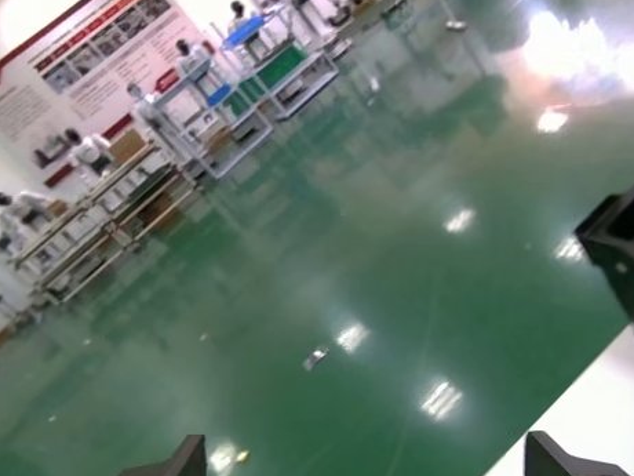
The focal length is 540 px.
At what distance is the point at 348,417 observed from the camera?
2130 millimetres

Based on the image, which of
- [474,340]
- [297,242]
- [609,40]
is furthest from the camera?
[297,242]

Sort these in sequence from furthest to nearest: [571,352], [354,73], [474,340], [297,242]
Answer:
[354,73]
[297,242]
[474,340]
[571,352]

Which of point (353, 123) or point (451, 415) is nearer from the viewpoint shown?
point (451, 415)

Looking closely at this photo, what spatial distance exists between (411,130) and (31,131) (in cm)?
525.0

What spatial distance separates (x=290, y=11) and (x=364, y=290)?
4.962 metres

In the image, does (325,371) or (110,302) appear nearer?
(325,371)

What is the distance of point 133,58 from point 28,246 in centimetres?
271.7

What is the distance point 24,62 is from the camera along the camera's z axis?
22.147 feet

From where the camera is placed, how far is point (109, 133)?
7.194 m

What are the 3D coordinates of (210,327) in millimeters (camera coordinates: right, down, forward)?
(-689, 582, 3569)

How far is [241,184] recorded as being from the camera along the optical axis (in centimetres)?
568.0

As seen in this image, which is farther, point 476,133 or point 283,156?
point 283,156

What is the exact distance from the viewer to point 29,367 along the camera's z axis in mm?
5548

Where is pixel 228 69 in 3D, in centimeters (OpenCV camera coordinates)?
(-108.7, -207.1, 670.5)

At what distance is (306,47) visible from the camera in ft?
22.172

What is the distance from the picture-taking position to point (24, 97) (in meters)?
6.829

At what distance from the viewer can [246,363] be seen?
2.953 m

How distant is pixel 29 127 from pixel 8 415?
3.705 m

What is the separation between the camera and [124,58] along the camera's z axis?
278.15 inches

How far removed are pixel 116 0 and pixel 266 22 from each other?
2.067 metres

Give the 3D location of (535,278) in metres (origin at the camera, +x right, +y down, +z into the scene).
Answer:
(0.835, 0.153, 2.021)

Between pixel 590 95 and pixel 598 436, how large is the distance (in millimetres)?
2625
